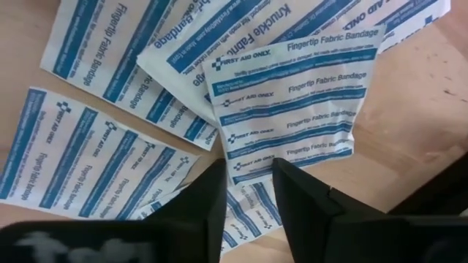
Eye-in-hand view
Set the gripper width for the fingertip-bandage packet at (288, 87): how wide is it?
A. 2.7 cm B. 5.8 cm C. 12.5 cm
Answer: B.
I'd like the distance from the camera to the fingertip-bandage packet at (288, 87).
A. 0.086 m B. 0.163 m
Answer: A.
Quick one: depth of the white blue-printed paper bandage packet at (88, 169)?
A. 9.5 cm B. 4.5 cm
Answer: A.
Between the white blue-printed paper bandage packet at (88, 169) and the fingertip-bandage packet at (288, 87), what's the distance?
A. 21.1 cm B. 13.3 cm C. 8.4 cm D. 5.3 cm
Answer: C.
